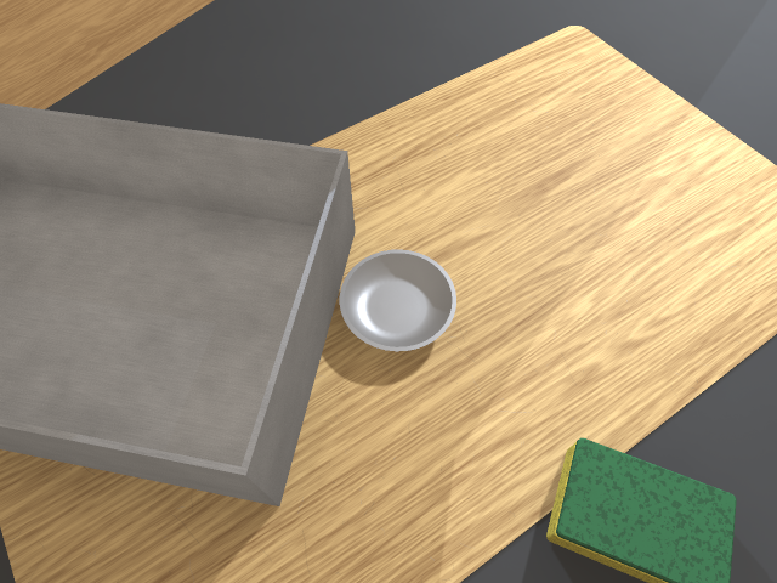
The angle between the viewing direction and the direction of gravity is 31°.
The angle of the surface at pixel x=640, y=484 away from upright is 90°.
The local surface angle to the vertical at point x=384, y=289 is 89°.
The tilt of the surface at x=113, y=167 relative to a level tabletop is 90°.
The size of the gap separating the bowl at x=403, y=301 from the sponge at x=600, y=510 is 4.1 inches.
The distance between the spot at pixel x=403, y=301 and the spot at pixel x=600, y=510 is 7.0 inches.
